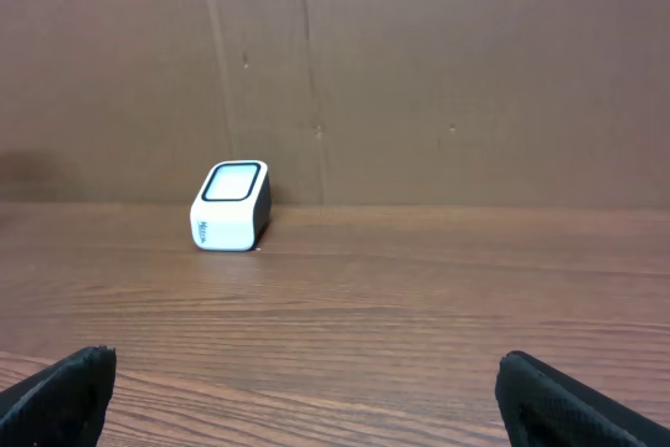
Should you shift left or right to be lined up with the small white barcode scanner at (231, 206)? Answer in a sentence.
To bring the tool in line with the small white barcode scanner at (231, 206), nudge it left.
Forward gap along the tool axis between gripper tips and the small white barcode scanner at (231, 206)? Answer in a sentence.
Ignoring sideways offset, the small white barcode scanner at (231, 206) is ahead of the fingertips along the approach axis by 41.1 cm.
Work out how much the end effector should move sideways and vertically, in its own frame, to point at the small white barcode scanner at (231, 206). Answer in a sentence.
In the end effector's frame, pointing the fingers straight at the small white barcode scanner at (231, 206) calls for a shift of 10.0 cm left and 12.8 cm down.
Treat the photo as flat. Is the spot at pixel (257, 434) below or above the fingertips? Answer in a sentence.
In the photo, the spot at pixel (257, 434) is below the fingertips.
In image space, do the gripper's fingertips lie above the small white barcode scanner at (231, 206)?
No.
